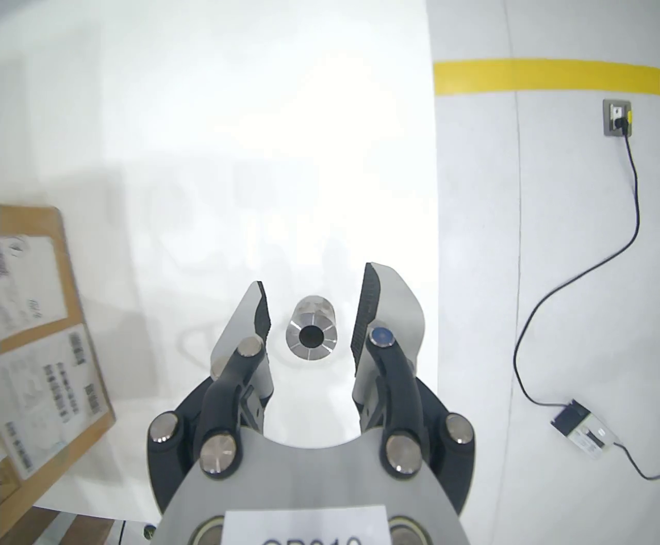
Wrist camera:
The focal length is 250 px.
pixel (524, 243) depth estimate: 748 mm
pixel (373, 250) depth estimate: 219 mm
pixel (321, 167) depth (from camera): 208 mm
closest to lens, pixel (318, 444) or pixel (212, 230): pixel (212, 230)
